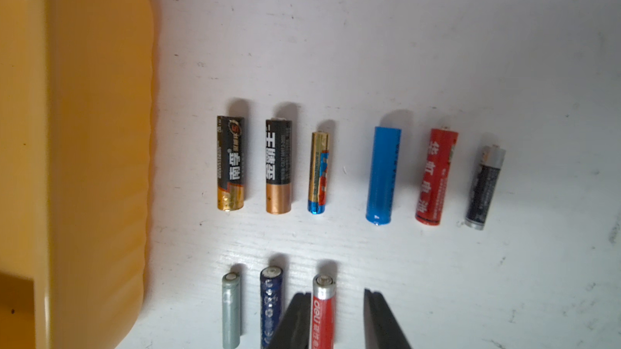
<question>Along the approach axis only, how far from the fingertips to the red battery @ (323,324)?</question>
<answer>~3.0cm</answer>
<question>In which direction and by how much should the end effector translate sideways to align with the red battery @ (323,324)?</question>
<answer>left 0.6cm</answer>
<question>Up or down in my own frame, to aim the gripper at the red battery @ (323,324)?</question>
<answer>down</answer>
